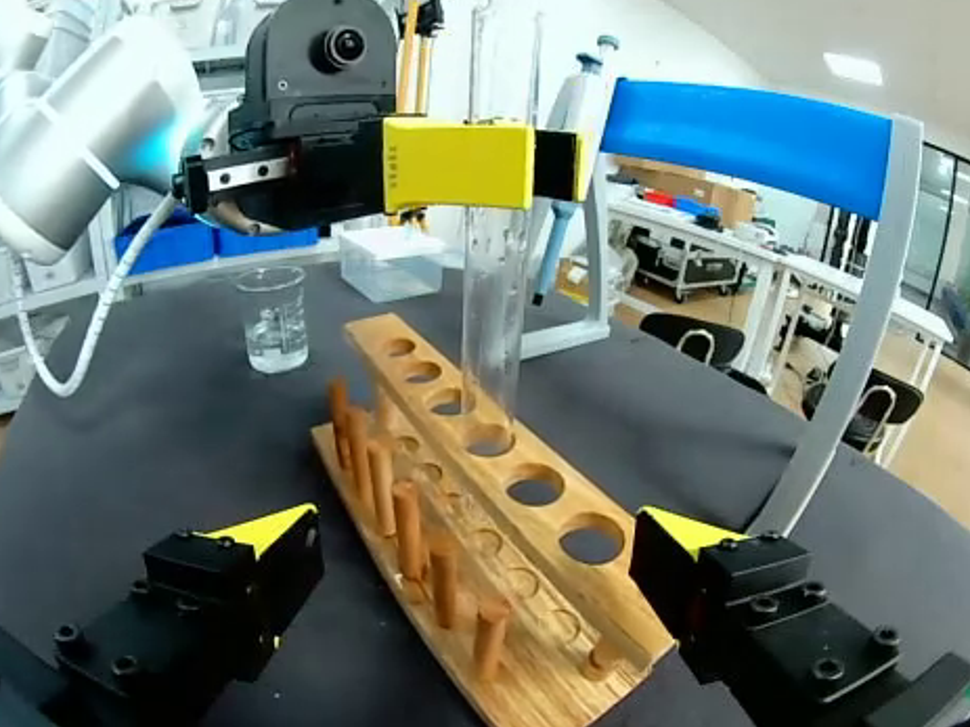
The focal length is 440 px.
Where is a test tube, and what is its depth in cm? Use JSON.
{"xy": [497, 233], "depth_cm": 12.9}
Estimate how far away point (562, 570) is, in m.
0.124
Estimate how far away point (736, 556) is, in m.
0.065
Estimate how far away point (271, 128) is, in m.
0.139
